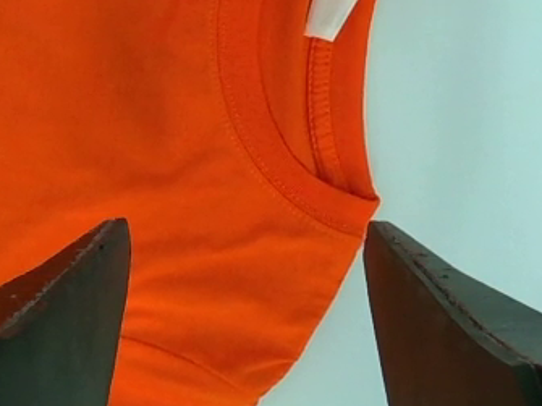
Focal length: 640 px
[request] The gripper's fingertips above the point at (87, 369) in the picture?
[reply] Yes.
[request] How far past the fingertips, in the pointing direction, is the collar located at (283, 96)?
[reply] Approx. 5.4in.
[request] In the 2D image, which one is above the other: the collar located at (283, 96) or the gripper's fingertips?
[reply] The collar located at (283, 96) appears above the gripper's fingertips in the 2D image.
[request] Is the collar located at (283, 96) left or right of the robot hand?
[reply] Right for the collar located at (283, 96).
